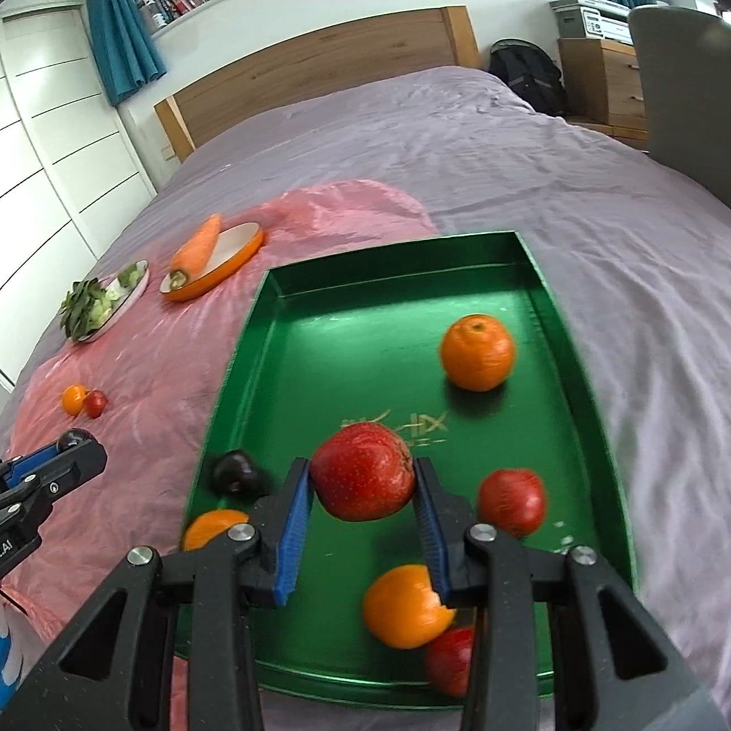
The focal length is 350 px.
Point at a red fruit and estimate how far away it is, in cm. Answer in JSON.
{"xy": [363, 475], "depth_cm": 10.1}
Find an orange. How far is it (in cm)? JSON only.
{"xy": [404, 613], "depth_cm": 11.0}
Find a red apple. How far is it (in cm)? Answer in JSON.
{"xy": [447, 655], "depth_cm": 9.8}
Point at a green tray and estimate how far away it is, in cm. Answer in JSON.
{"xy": [341, 336], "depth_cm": 25.5}
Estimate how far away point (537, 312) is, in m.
0.216
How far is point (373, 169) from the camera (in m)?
0.518
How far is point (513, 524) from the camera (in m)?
0.127
